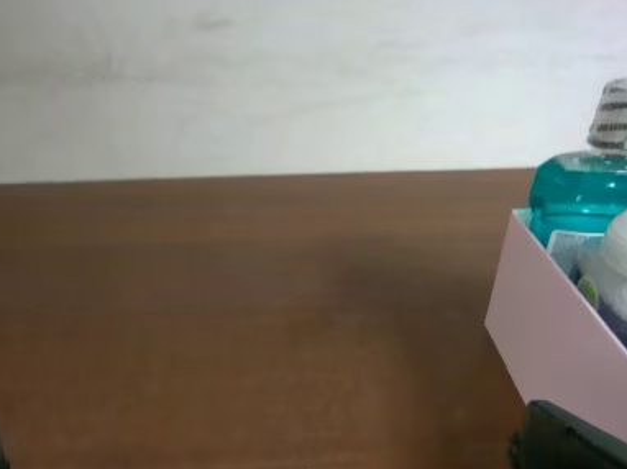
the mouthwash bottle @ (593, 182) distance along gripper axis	20.4 cm
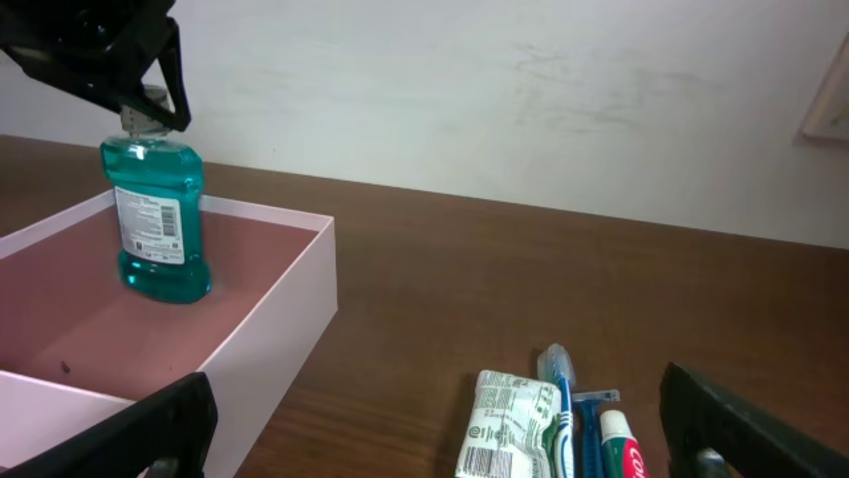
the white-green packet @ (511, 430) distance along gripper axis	10.7 cm
